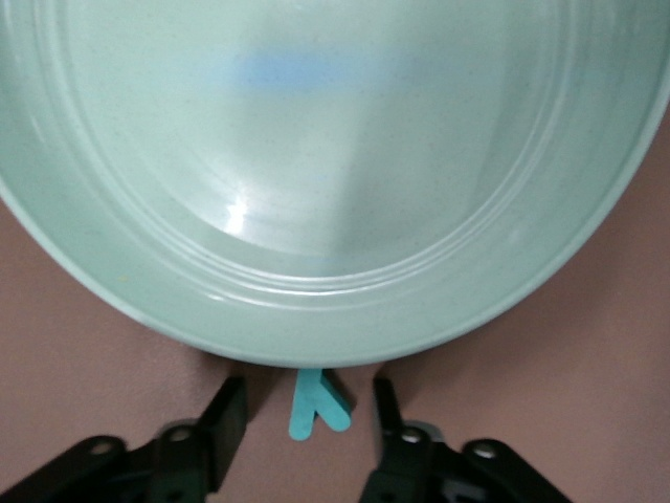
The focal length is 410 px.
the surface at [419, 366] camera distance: 15 cm.
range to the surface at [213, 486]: 12 cm.
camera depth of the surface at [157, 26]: 12 cm.
